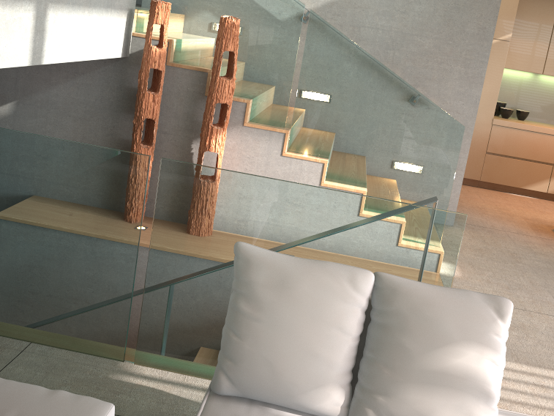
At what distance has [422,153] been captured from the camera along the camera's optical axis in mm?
4772

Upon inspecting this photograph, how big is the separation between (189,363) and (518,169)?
6138 mm

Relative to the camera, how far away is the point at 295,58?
471 centimetres

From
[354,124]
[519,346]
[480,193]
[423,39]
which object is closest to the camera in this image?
[519,346]

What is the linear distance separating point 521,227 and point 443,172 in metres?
2.24

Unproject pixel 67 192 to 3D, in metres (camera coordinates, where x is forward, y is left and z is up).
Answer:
(2.92, 0.93, 0.07)

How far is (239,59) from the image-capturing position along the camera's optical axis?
4.76m

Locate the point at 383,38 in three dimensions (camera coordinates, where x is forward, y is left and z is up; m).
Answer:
(5.86, -0.99, 1.57)

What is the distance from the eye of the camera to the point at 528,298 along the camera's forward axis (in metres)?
4.69

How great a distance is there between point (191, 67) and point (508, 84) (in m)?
5.21

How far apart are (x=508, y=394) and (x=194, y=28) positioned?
3213 mm

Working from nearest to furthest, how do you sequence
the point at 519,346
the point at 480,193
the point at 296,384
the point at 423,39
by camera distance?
the point at 296,384 < the point at 519,346 < the point at 423,39 < the point at 480,193

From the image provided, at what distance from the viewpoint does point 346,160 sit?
486cm

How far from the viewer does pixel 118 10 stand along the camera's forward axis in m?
4.37

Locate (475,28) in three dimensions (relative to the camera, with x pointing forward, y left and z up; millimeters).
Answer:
(5730, -1814, 1629)

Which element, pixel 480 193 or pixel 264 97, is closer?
pixel 264 97

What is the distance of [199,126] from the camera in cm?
485

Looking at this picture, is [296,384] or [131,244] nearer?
[296,384]

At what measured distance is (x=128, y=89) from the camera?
4848 mm

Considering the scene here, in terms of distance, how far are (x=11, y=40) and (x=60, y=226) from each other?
0.97 metres

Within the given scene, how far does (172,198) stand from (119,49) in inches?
83.4

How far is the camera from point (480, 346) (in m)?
2.12
